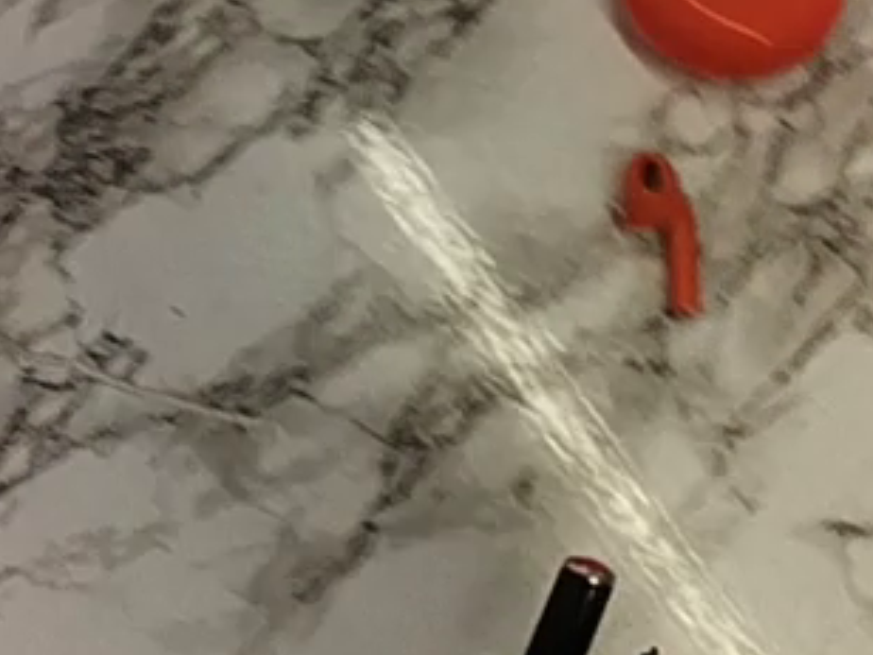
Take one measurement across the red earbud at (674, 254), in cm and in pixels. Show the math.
Actual size ≈ 3.2 cm
Endpoints: (632, 162), (701, 311)
Size in pixels = √((701 - 632)² + (311 - 162)²) = 164 px
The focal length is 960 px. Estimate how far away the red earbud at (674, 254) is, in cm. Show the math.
Depth = focal length · actual size / size in pixels = 960 · 3.2 / 164 = 18.7 cm
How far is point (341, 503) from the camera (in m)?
0.173
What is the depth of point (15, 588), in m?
0.163
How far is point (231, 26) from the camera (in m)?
0.196
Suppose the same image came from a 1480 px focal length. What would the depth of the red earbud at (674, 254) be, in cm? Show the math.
Depth = focal length · actual size / size in pixels = 1480 · 3.2 / 164 = 28.9 cm
